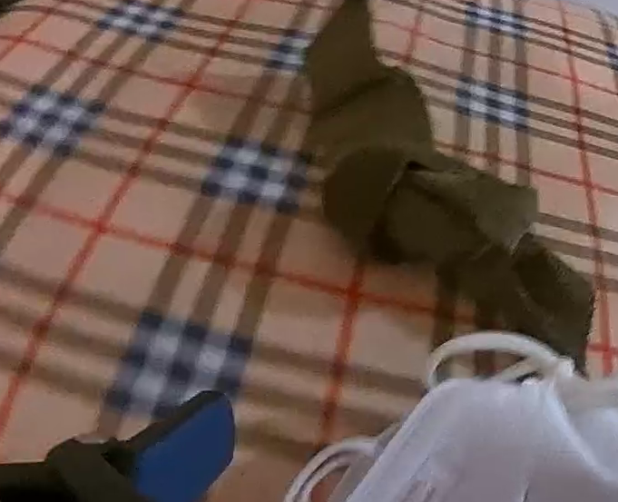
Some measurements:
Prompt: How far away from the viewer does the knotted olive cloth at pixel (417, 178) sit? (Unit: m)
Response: 0.222 meters

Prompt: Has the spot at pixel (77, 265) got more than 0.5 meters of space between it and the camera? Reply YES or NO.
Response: NO

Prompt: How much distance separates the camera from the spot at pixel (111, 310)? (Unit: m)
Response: 0.225 meters

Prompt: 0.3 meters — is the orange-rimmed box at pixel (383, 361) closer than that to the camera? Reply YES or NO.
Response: This photo doesn't show any orange-rimmed box.

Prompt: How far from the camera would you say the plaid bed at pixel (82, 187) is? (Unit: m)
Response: 0.259 meters

